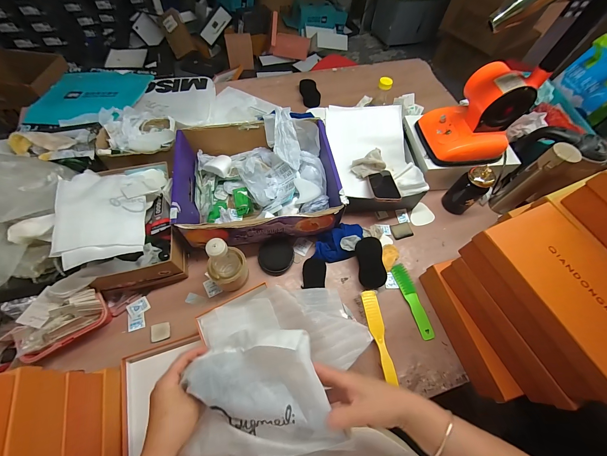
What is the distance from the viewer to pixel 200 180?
778 millimetres

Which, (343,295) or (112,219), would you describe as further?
(343,295)

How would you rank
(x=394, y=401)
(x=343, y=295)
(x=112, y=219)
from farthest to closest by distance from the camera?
(x=343, y=295) > (x=112, y=219) > (x=394, y=401)

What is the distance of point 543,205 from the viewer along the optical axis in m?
0.513

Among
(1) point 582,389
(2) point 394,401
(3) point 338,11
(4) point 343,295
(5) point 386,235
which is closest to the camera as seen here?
(2) point 394,401

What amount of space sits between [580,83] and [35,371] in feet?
4.917

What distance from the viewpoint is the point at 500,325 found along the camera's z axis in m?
0.513

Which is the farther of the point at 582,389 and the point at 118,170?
the point at 118,170

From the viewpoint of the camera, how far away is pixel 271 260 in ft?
2.189

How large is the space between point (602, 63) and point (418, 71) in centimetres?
54.0

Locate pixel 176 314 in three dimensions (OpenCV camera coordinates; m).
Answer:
(-0.310, 0.210, 0.641)

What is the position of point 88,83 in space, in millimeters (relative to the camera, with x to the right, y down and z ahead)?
(-769, -516, 944)

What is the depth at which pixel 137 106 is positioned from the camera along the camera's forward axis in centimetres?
89.8

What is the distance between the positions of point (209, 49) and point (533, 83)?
2.308 m

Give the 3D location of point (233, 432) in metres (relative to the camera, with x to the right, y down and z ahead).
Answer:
(-0.090, 0.262, 0.339)

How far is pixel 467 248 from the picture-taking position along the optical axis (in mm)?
518

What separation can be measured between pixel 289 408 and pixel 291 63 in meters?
2.411

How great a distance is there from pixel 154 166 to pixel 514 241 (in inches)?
33.55

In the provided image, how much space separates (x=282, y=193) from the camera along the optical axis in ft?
2.455

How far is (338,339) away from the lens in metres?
0.510

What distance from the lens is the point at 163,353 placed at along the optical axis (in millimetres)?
609

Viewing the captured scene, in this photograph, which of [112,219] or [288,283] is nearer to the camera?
[112,219]

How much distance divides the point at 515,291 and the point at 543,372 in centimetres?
15.6
